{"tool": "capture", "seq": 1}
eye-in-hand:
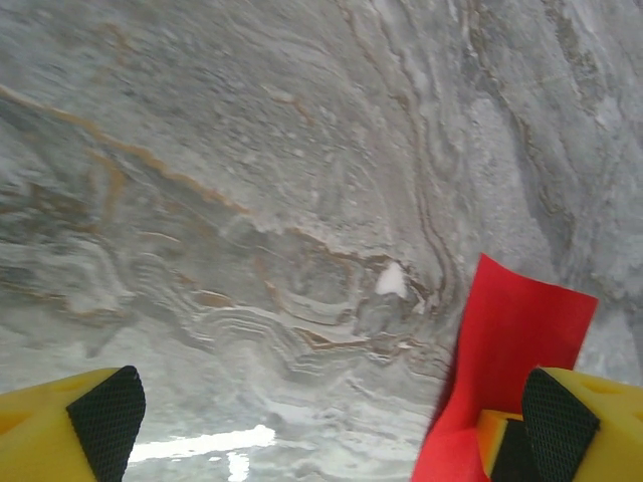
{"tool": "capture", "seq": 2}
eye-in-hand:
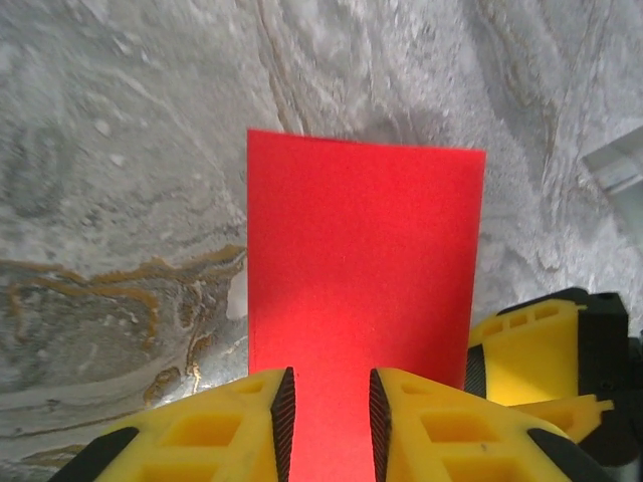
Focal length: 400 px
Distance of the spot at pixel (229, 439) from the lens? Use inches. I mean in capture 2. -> 2.8
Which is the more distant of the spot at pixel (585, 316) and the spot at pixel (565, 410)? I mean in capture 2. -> spot at pixel (585, 316)
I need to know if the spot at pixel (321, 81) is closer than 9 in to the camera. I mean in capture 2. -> yes
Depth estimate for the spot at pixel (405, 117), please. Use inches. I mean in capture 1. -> 7.9
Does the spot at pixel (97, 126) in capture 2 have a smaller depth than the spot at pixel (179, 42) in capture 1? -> yes
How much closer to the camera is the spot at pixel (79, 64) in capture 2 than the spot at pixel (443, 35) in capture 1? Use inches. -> 5.4
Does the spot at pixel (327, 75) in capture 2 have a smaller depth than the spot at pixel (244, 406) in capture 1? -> yes
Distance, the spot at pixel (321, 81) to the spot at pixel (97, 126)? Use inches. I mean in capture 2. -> 2.4
